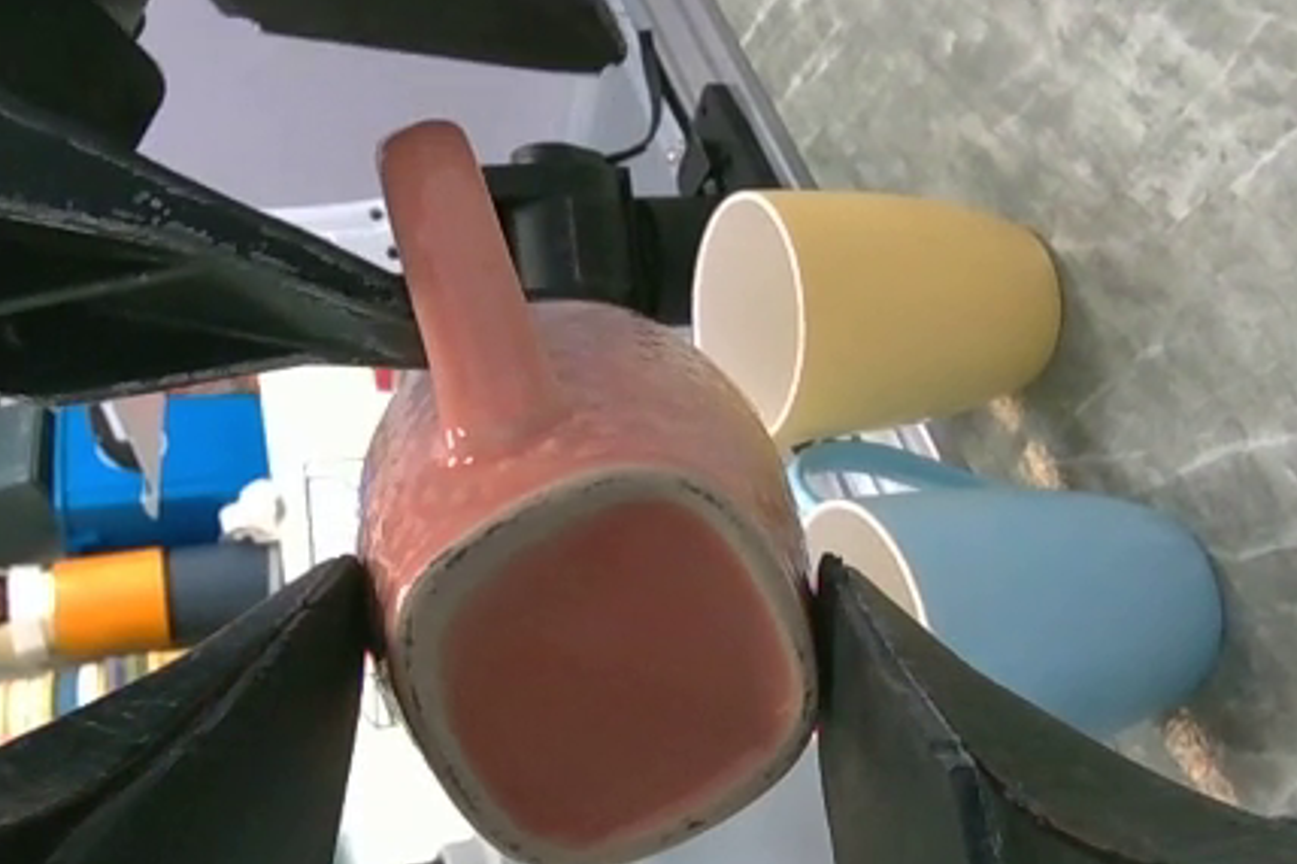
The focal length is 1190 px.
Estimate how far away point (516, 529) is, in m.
0.12
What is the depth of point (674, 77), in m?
0.67
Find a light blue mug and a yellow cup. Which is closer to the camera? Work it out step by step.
Light blue mug: at (1074, 595), depth ≈ 31.4 cm
Yellow cup: at (853, 307), depth ≈ 35.1 cm
Compare the depths: 31.4 < 35.1
Closer: light blue mug
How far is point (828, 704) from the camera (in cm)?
12.7
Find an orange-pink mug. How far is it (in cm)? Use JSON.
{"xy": [583, 532], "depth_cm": 12.4}
